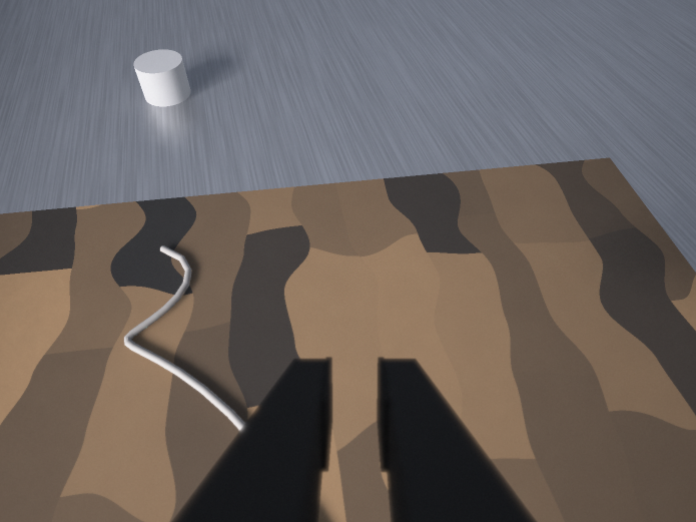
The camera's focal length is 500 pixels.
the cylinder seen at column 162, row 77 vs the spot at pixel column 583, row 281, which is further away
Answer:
The cylinder seen at column 162, row 77.
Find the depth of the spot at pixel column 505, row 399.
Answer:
~21.3 centimetres.
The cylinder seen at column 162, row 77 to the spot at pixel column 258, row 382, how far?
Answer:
~23.1 centimetres.
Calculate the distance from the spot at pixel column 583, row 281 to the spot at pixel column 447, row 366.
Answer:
~9.0 centimetres.
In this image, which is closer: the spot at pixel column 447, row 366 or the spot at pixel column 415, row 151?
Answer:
The spot at pixel column 447, row 366.
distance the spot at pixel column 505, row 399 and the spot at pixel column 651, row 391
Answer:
~6.4 centimetres.
